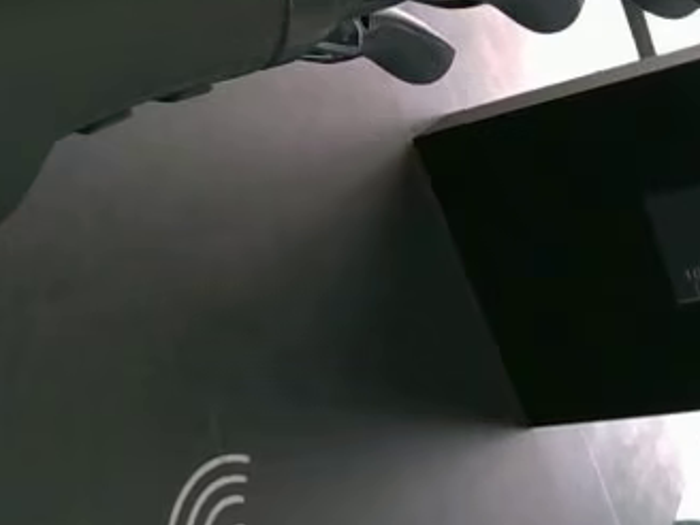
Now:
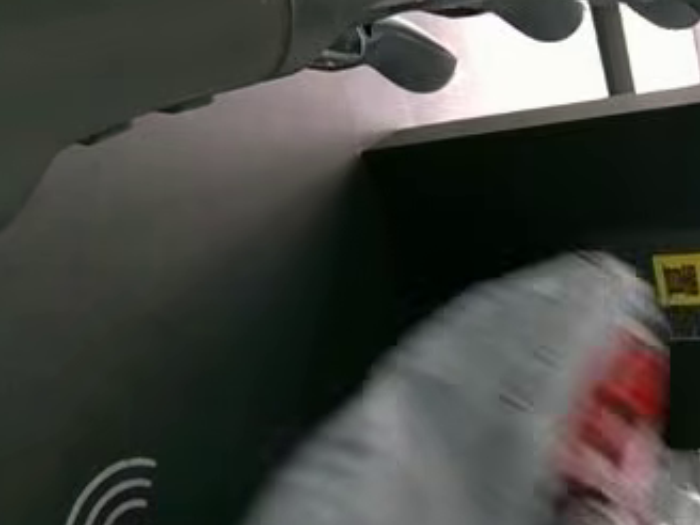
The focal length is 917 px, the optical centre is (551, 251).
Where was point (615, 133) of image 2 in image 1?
[660, 88]
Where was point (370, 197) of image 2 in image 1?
[425, 182]
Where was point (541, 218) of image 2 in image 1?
[600, 185]
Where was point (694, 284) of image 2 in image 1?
out of view
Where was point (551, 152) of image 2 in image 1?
[604, 116]
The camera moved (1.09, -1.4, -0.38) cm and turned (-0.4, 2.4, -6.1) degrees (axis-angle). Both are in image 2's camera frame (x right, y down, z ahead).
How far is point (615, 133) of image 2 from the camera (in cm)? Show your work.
Match in image 1: (660, 88)
Lens distortion: small
With the camera's turn undone = (660, 88) rotated by (0.4, -2.4, 6.1) degrees = (638, 93)
Disparity in y = 93 - 133 = -40 px
Pixels from centre = 93 - 251 = -158 px
Depth = (focal length * move down - pixels from centre * move ahead) / disparity = (917 * (-1.4) - (-158) * (-0.38)) / (-40) = (-1283.8 - 60.04) / (-40) = -1343.84 / (-40) = 33.6 cm
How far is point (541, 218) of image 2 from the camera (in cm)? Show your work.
Match in image 1: (600, 185)
Lens distortion: small
With the camera's turn undone = (600, 185) rotated by (0.4, -2.4, 6.1) degrees = (569, 182)
Disparity in y = 182 - 218 = -36 px
Pixels from centre = 182 - 251 = -69 px
Depth = (focal length * move down - pixels from centre * move ahead) / disparity = (917 * (-1.4) - (-69) * (-0.38)) / (-36) = (-1283.8 - 26.22) / (-36) = -1310.02 / (-36) = 36.4 cm
